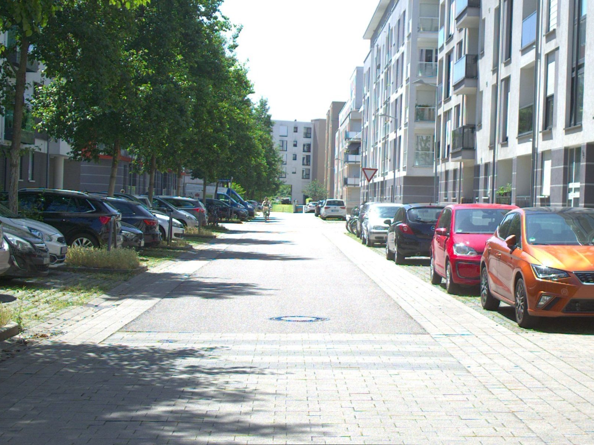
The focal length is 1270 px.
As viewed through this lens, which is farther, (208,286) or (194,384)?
(208,286)

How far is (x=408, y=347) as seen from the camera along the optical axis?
1338 centimetres

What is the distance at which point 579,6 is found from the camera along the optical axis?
1356 inches

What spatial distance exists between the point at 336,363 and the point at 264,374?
0.94 meters

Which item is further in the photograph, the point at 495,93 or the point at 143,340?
the point at 495,93

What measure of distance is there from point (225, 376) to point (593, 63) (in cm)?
2369

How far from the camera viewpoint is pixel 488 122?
5026cm

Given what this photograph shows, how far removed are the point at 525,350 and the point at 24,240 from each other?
9495mm

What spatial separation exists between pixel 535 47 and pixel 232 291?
74.8ft

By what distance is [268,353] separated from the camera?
1273cm

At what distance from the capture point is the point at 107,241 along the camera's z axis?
27.3 meters

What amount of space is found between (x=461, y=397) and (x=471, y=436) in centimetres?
168

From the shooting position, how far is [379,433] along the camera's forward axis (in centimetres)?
849

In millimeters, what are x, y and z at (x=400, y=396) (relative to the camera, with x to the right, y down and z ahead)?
(810, 1359, 10001)

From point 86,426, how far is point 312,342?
535cm

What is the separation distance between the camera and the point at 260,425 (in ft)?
28.7

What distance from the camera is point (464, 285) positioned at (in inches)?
809

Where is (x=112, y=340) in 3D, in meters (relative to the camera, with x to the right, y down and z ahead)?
(-1.96, 1.26, 13.56)

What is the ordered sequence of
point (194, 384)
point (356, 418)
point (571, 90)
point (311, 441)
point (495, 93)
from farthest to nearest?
point (495, 93) → point (571, 90) → point (194, 384) → point (356, 418) → point (311, 441)

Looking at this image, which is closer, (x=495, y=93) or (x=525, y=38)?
(x=525, y=38)

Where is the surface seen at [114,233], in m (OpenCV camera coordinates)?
(-3.90, 0.24, 27.30)

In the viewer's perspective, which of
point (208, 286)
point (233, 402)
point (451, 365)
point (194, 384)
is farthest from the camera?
point (208, 286)

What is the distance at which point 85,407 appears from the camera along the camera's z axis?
30.7 feet
